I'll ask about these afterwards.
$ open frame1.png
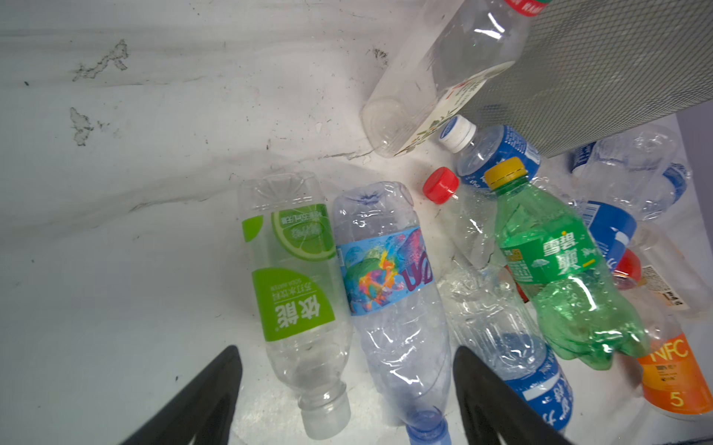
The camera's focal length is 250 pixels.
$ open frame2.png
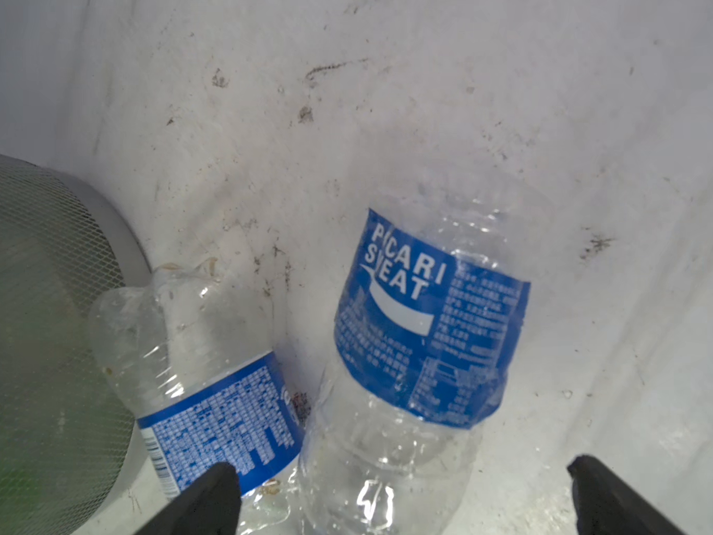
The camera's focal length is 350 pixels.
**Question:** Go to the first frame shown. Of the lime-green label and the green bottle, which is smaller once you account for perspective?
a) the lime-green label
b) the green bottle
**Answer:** a)

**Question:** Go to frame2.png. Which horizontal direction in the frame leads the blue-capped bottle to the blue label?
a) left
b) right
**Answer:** b)

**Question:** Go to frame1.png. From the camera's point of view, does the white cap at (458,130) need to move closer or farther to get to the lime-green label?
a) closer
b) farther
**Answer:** a)

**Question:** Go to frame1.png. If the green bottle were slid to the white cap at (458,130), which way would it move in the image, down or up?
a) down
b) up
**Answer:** b)

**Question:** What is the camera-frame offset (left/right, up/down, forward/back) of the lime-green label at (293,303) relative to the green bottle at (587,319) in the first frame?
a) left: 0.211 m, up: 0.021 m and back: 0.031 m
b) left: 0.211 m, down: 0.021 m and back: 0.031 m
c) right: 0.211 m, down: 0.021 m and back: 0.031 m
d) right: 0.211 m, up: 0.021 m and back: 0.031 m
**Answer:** a)

